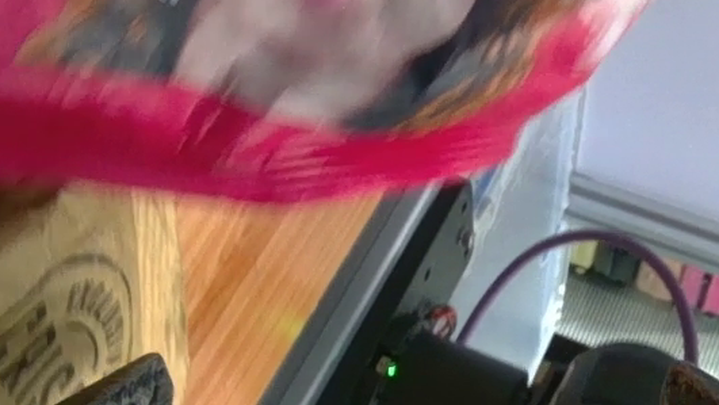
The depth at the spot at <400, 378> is thirty-seven centimetres.
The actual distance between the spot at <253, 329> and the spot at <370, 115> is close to thirteen centimetres.
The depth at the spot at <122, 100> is fourteen centimetres.
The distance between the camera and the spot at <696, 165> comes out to sixty-five centimetres.
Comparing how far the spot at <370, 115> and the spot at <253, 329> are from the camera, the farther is the spot at <253, 329>.
